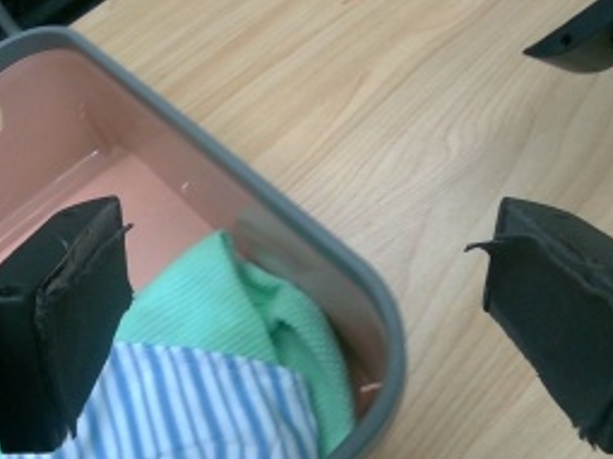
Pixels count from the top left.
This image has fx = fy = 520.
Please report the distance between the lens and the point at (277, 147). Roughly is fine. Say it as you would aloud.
thirty-one centimetres

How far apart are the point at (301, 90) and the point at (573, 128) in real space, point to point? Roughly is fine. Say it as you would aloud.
sixteen centimetres

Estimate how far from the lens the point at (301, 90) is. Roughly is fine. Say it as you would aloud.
thirty-three centimetres

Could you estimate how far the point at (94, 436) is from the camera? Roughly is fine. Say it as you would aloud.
twenty centimetres

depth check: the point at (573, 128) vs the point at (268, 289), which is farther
the point at (573, 128)

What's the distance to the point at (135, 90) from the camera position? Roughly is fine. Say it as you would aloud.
twenty-two centimetres

